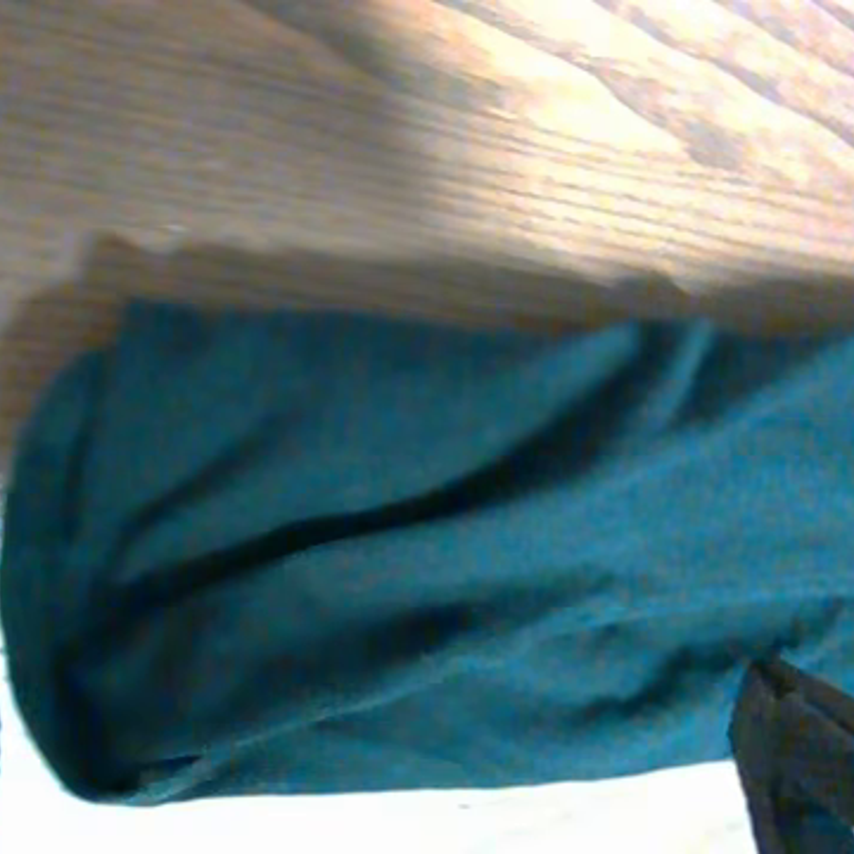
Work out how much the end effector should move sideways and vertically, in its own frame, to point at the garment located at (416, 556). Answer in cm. Right by 1.5 centimeters, down by 2.5 centimeters.
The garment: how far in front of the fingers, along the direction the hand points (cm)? 6.6 centimeters.
